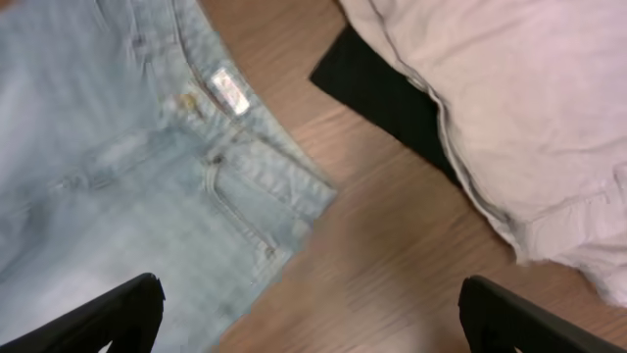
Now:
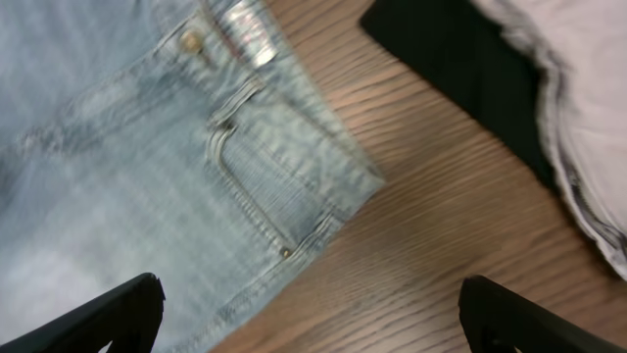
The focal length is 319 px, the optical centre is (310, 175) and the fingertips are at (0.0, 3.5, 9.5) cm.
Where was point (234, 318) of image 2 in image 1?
[232, 311]
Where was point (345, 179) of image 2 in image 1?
[308, 192]
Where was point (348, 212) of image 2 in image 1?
[313, 216]
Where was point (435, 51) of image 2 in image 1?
[365, 94]
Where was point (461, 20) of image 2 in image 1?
[380, 72]
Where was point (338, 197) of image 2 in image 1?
[304, 206]
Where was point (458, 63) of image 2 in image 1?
[381, 101]
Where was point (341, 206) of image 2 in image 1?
[307, 212]
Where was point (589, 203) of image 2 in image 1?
[478, 192]
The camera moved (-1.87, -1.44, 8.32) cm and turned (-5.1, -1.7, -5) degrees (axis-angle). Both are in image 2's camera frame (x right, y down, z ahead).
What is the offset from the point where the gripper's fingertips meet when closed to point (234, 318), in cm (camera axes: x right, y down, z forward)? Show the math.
Match in image 1: (232, 311)
Lens distortion: small
With the camera's turn undone = (232, 311) rotated by (5.1, 1.7, 5) degrees = (234, 271)
Parallax in y = 271 − 318 = -47 px
Pixels from centre = 271 − 175 = 96 px
Depth = (focal length × move down − pixels from centre × move ahead) / parallax = (319 × (-1.44) − 96 × 8.32) / (-47) = (-459.36 − 798.72) / (-47) = -1258.08 / (-47) = 26.8 cm
Right of the camera = (x − centre x) × depth / focal length = (234 − 310) × 26.8 / 319 = -6.4 cm
Down from the camera = (y − centre y) × depth / focal length = (318 − 175) × 26.8 / 319 = 12.0 cm
From the fingertips = (right, down, depth) − fingertips = (-6.4, 12.0, 26.8) − (0.0, 3.5, 9.5) = (-6.4, 8.5, 17.3) cm
Between the fingers? no
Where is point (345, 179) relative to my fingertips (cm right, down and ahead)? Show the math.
Match in image 1: (308, 192)
Lens distortion: small
With the camera's turn undone = (308, 192) rotated by (5.1, 1.7, 5) degrees = (317, 164)
Parallax in x = 317 − 345 = -28 px
Pixels from centre = 317 − 310 = 7 px
Depth = (focal length × move right − pixels from centre × move ahead) / parallax = (319 × (-1.87) − 7 × 8.32) / (-28) = (-596.53 − 58.24) / (-28) = -654.77 / (-28) = 23.4 cm
Right of the camera = (x − centre x) × depth / focal length = (345 − 310) × 23.4 / 319 = 2.6 cm
Down from the camera = (y − centre y) × depth / focal length = (179 − 175) × 23.4 / 319 = 0.3 cm
From the fingertips = (right, down, depth) − fingertips = (2.6, 0.3, 23.4) − (0.0, 3.5, 9.5) = (2.6, -3.2, 13.9) cm
Between the fingers? no
